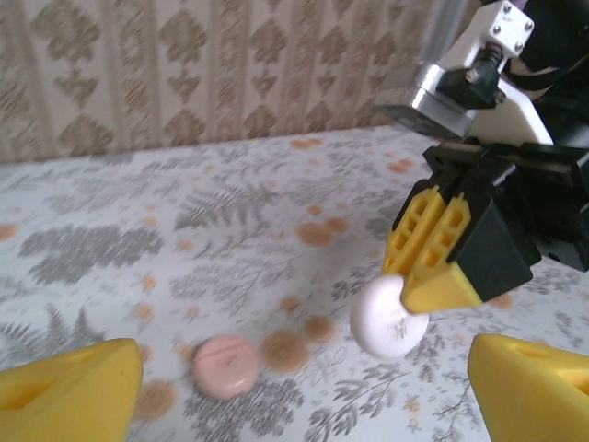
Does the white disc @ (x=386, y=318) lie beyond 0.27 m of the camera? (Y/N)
N.
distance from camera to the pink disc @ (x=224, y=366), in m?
0.261
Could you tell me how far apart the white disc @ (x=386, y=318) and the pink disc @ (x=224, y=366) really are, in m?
0.134
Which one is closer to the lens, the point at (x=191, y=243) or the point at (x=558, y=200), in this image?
point at (x=558, y=200)
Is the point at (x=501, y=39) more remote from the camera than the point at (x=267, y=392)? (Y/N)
N.
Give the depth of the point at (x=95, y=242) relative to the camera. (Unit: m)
0.370
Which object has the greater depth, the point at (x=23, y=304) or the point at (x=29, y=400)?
point at (x=23, y=304)
